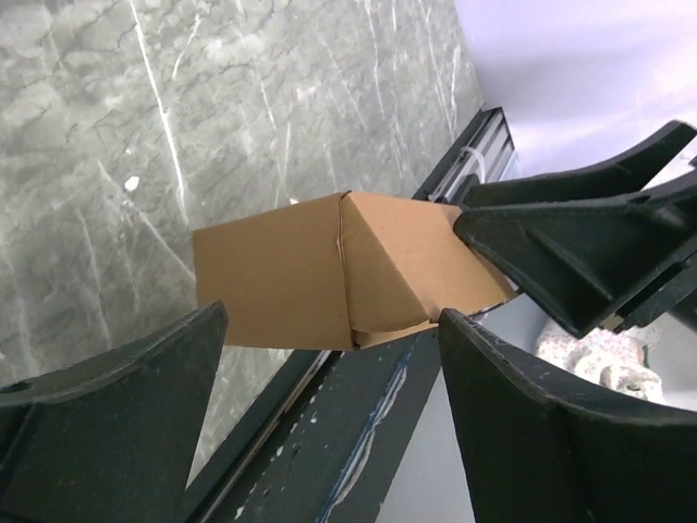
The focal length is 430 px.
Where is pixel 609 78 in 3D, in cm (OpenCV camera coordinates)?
(34.5, -24.4, 55.5)

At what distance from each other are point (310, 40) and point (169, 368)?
0.28m

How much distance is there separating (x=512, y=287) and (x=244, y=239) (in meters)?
0.14

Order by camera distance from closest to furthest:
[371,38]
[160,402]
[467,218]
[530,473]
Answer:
[530,473], [160,402], [467,218], [371,38]

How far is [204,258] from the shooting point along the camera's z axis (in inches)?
8.35

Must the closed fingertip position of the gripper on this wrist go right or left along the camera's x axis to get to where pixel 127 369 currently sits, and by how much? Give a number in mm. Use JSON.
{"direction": "left", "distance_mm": 38}

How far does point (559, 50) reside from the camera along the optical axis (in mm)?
561

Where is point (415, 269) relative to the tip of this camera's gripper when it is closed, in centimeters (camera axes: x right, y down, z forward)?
(3.2, -1.6, 1.2)

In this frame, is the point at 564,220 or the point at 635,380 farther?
the point at 635,380

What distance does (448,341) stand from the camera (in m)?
0.13

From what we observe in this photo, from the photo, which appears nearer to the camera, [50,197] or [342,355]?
[50,197]

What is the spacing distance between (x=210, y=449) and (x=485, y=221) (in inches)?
7.15

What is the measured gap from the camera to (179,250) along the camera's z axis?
0.22m

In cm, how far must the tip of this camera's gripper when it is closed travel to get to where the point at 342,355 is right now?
16.6

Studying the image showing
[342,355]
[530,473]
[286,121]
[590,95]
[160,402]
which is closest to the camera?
[530,473]

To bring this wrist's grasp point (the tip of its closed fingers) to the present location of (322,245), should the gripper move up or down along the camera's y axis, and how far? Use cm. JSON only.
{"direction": "up", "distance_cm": 2.5}

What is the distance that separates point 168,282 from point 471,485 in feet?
0.54

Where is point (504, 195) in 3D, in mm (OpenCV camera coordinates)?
(96, -42, 260)

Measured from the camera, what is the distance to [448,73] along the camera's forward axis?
0.50m

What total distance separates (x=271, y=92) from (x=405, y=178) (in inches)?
6.55

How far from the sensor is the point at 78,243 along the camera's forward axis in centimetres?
18.1

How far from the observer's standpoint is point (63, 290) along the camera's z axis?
0.17 meters

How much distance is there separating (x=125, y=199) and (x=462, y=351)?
166mm

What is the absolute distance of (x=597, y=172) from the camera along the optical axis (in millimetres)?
239

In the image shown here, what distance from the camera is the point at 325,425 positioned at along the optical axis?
0.940ft

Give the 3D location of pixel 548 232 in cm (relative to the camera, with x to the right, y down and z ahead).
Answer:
(9.3, -1.5, 19.6)

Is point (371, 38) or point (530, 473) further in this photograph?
point (371, 38)
